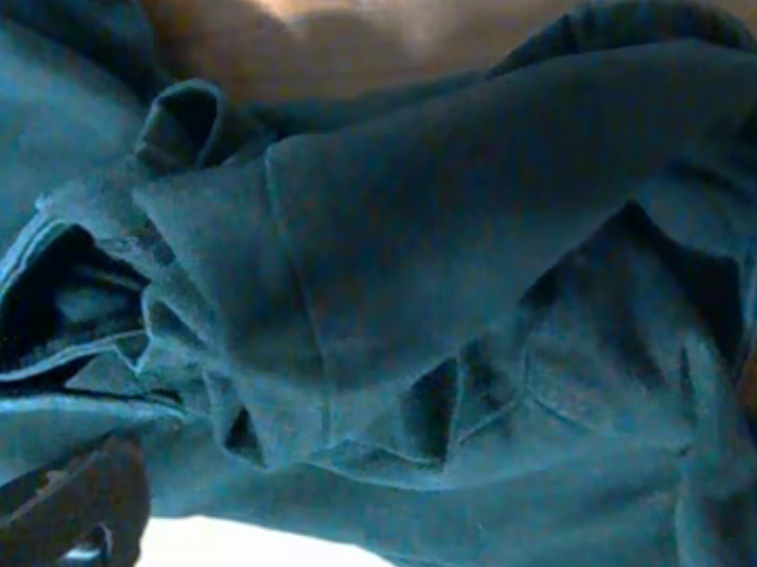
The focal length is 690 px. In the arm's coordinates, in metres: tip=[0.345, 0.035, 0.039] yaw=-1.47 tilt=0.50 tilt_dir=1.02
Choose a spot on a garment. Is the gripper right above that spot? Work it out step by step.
Garment: pixel (398, 295)
Going straight down, the gripper lands at: (554, 409)
Error right in the image ≈ -0.021 m
Error up in the image ≈ 0.023 m
Image right, in the arm's axes = (cos(yaw), sin(yaw)) = (cos(-1.47), sin(-1.47)) = (0.101, -0.995)
Image up, in the arm's axes = (-sin(yaw), cos(yaw)) = (0.995, 0.101)
Move = error right × image right + error up × image up = -0.021 × (0.101, -0.995) + 0.023 × (0.995, 0.101) = (0.021, 0.023) m
Goal = tip + move = (0.345, 0.035) + (0.021, 0.023) = (0.366, 0.058) m
Distance to move = √(0.021² + 0.023²) = 0.031 m
Lined up (within 0.02 m)? 0.031 ≥ 0.02, so no
